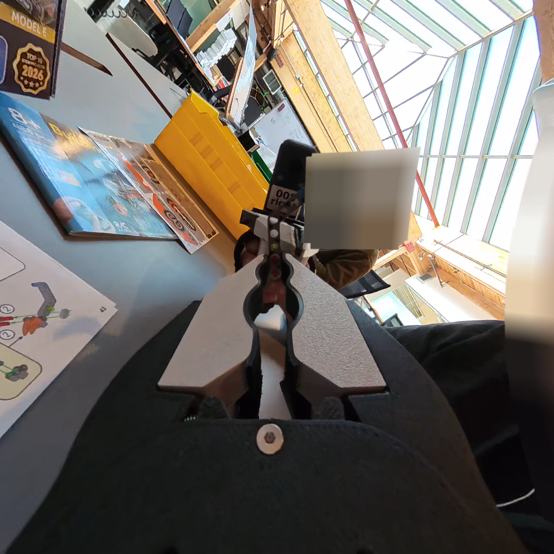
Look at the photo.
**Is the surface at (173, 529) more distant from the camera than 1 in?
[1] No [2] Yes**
2

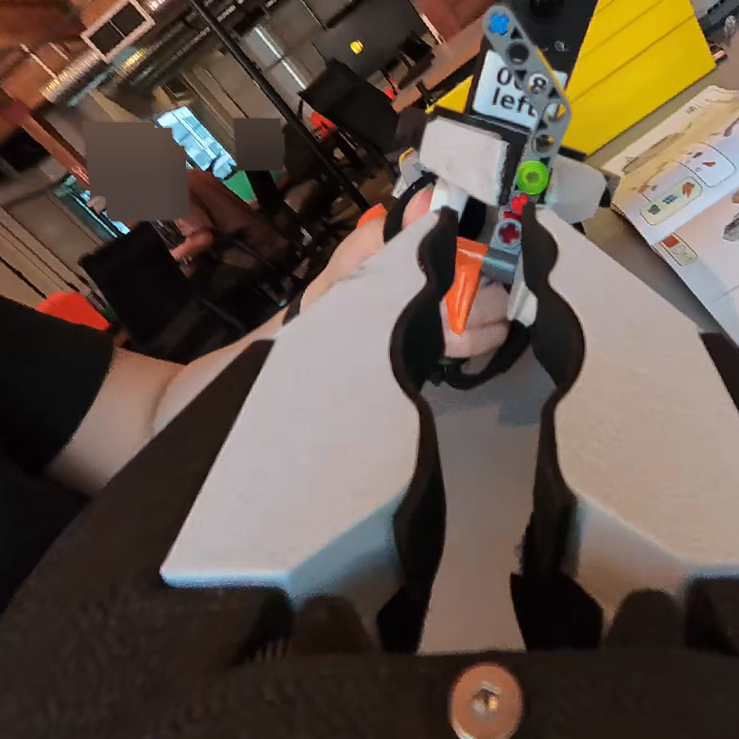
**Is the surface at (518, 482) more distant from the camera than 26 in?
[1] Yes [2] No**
2

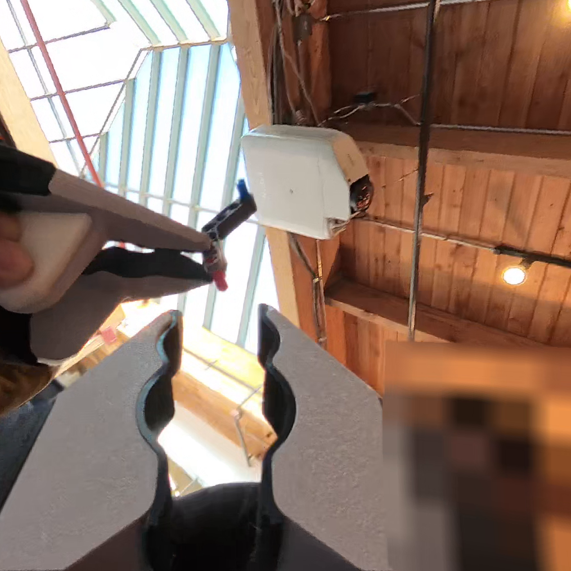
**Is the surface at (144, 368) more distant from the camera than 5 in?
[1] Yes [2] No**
2

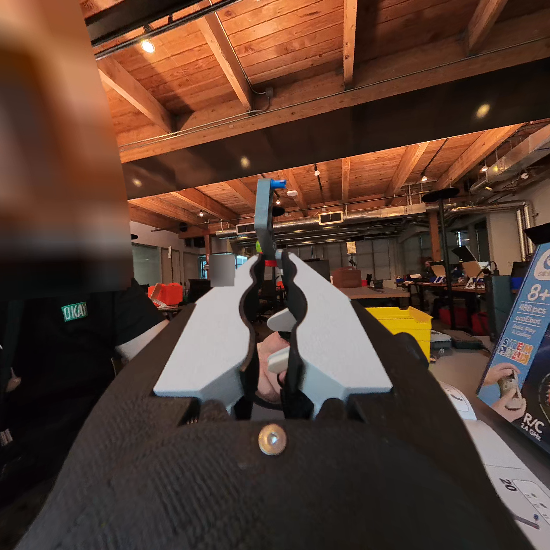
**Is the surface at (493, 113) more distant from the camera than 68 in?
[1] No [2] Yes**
2

